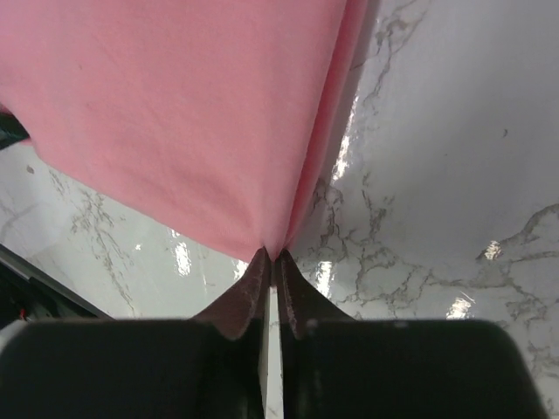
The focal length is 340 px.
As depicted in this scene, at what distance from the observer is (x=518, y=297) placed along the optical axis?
10.7 cm

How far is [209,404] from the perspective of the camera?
3.9 cm

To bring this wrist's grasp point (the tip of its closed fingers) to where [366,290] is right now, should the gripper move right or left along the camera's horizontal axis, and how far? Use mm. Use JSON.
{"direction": "right", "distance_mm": 38}

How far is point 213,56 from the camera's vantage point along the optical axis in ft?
0.388

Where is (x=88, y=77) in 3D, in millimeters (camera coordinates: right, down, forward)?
(-88, -62, 157)

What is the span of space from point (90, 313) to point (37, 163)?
0.548 feet

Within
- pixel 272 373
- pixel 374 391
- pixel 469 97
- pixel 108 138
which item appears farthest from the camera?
pixel 272 373

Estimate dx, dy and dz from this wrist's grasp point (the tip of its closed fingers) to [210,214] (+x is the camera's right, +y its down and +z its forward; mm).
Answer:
(-29, -19, 7)

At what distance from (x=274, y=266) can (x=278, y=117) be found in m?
0.062

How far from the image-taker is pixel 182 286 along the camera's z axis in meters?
0.217

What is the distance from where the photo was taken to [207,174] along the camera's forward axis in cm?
14.7

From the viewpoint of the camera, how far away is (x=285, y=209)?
0.432 ft

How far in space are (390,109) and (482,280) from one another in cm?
6.3

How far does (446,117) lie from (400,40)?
2.5cm

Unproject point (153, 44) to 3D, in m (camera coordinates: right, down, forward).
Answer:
(-0.048, -0.064, 0.130)

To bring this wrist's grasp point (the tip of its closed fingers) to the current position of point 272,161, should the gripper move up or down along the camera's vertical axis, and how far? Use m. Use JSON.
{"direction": "up", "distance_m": 0.038}

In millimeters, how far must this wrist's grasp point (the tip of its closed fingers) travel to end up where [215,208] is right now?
34

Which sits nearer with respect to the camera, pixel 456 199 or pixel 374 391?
pixel 374 391

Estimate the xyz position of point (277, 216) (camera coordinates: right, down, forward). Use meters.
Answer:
(0.000, 0.002, 0.135)

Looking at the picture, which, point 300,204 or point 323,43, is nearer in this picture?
point 323,43

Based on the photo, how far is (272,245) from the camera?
0.465ft

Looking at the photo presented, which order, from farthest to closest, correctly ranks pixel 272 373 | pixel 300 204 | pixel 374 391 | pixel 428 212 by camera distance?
pixel 272 373 → pixel 300 204 → pixel 428 212 → pixel 374 391

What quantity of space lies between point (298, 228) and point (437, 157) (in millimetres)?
59

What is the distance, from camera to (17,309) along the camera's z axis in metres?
0.416

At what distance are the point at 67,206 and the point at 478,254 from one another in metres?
0.264

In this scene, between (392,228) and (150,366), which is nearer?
(150,366)

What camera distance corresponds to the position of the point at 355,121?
109mm
